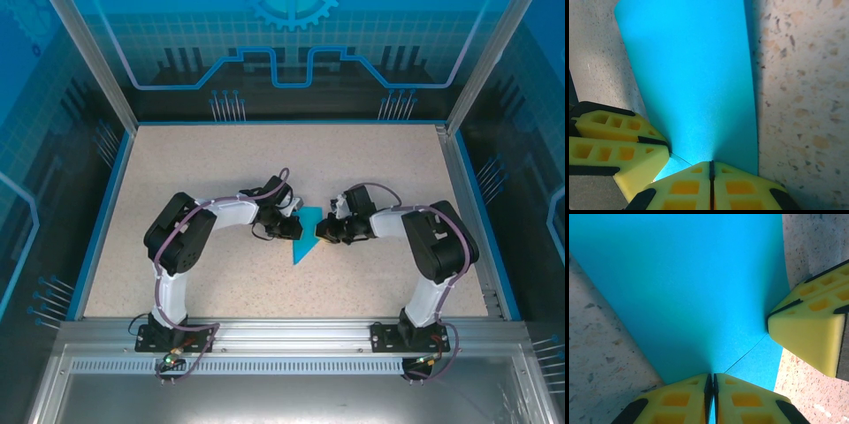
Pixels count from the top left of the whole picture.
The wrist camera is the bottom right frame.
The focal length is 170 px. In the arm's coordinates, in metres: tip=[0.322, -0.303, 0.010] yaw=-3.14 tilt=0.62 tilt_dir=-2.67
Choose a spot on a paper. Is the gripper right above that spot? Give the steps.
Paper: pixel (691, 292)
Going straight down, the gripper lands at: (711, 381)
Gap right in the image ≈ -0.011 m
Gap up in the image ≈ 0.048 m
Image right, in the arm's axes = (cos(yaw), sin(yaw)) = (cos(-3.14), sin(-3.14)) = (-1.000, -0.002)
Image up, in the arm's axes = (-sin(yaw), cos(yaw)) = (0.002, -1.000)
Move = gap right × image right + gap up × image up = -0.011 × (-1.000, -0.002) + 0.048 × (0.002, -1.000) = (0.011, -0.048) m
New position = tip + move = (0.322, -0.303) + (0.011, -0.048) = (0.333, -0.351) m
Distance to move = √(0.011² + (-0.048)²) = 0.049 m
Lined up (within 0.02 m)? 0.049 ≥ 0.02, so no
